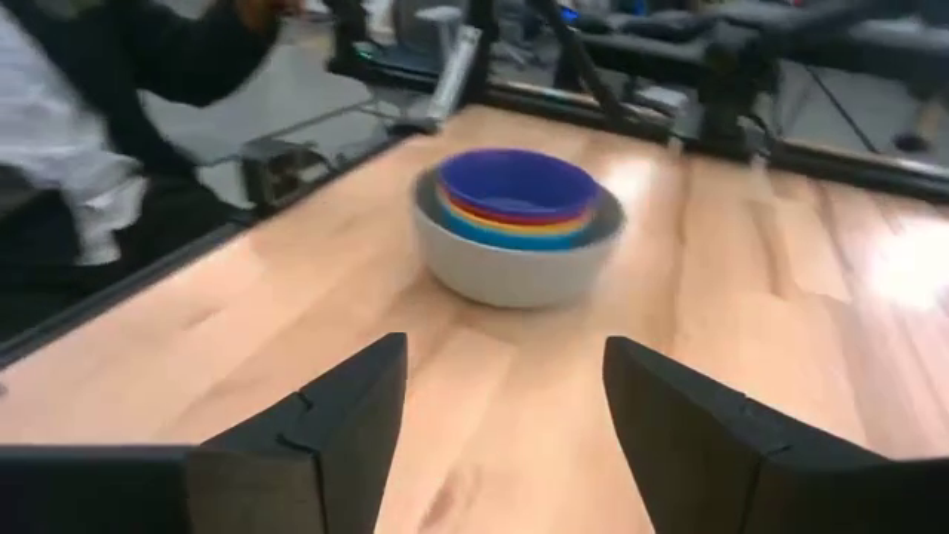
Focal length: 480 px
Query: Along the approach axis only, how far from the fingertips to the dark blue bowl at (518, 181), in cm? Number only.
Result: 29.9
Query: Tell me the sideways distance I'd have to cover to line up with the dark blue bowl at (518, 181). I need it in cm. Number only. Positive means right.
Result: +2.8
